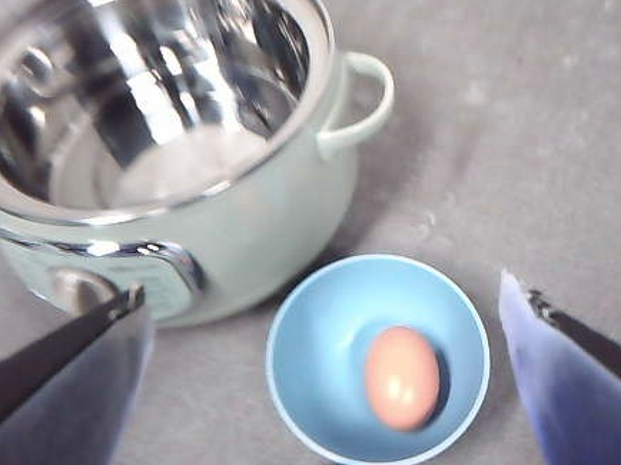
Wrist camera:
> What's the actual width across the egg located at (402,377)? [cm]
4.1 cm.
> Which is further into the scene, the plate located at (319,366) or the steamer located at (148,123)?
The steamer.
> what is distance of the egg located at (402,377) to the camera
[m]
0.355 m.
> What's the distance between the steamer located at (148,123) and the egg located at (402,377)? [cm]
26.7 cm.
